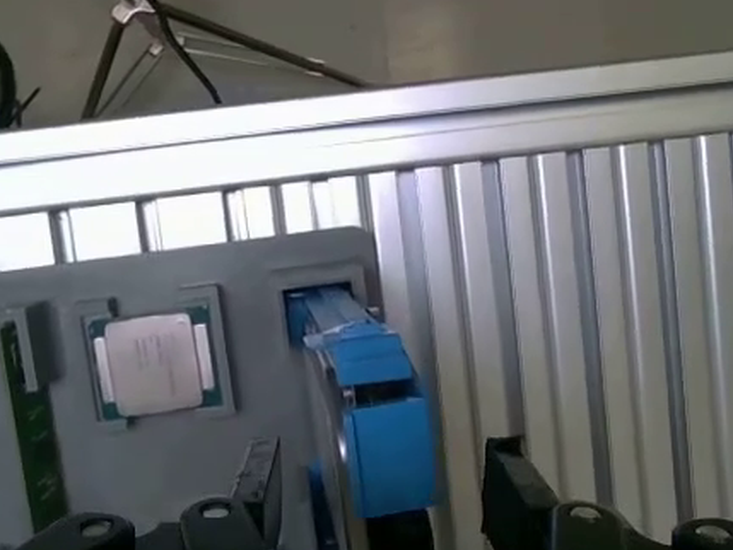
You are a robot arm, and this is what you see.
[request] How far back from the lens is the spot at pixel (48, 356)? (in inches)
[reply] 11.4
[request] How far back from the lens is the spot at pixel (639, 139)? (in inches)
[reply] 13.2
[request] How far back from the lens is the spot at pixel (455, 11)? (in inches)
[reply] 46.2
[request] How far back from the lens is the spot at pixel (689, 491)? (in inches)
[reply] 13.6
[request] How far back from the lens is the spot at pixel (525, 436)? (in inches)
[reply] 13.1
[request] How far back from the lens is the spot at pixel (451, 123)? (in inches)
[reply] 12.8
